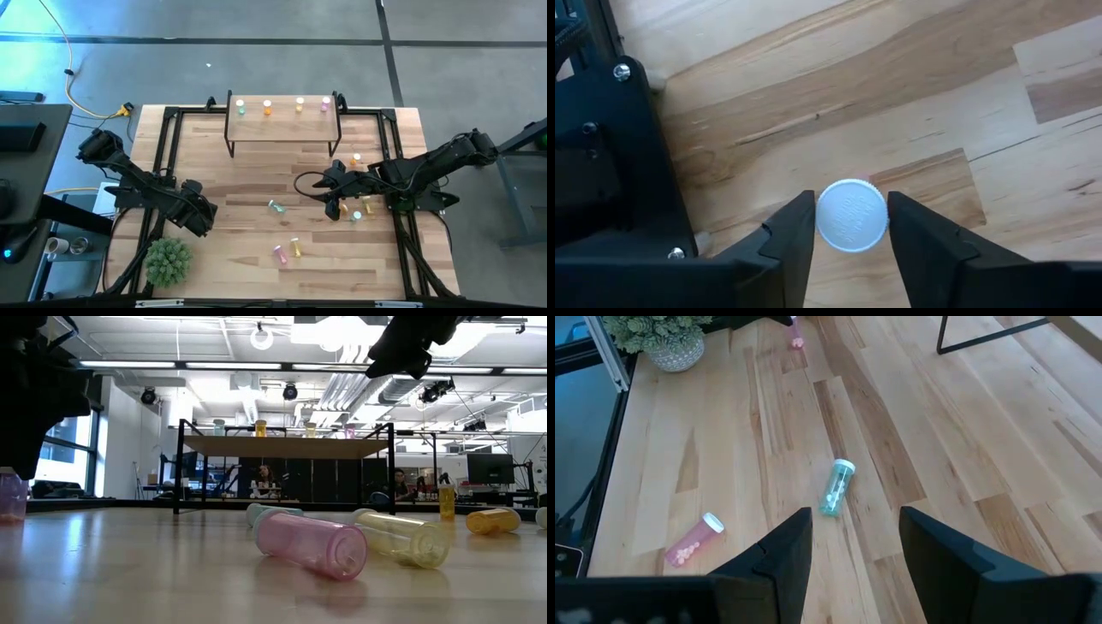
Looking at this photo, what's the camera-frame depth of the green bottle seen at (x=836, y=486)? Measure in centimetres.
About 31.9 cm.

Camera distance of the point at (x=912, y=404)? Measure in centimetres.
About 38.0 cm.

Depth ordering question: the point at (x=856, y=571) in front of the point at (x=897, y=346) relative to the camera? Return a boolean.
True

